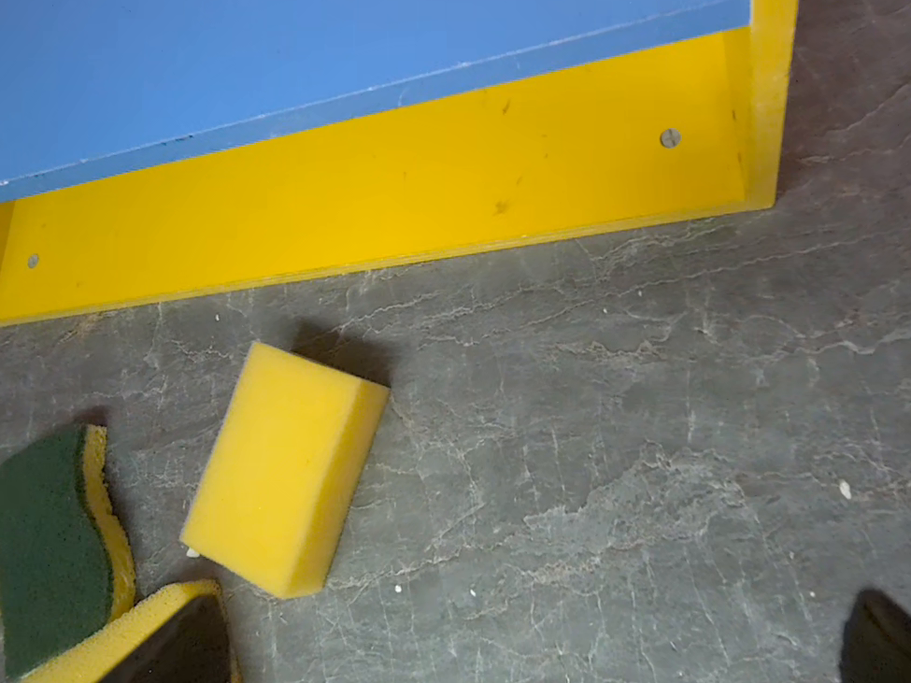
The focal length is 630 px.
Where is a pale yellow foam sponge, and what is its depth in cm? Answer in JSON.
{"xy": [277, 485], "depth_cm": 30.1}
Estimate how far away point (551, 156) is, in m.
0.321
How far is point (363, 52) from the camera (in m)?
0.200
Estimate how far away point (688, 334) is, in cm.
28.8
